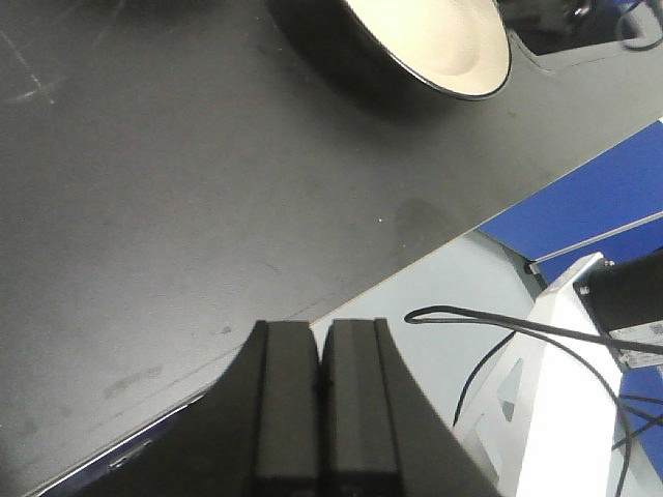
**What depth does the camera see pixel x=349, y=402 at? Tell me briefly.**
82 millimeters.

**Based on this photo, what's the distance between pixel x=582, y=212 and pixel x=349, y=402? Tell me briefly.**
Estimated: 1772 millimeters.

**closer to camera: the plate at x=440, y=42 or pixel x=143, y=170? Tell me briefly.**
It looks like pixel x=143, y=170 is nearer.

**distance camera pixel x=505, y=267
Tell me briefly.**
Maybe 1832 millimeters.

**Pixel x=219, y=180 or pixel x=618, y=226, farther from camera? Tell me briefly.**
My answer is pixel x=618, y=226.

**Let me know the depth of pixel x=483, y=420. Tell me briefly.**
The camera is 512 millimeters from pixel x=483, y=420.

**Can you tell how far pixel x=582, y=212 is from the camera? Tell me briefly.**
Maybe 1644 millimeters.

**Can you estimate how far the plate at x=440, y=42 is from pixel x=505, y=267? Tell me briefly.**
My estimate is 1505 millimeters.

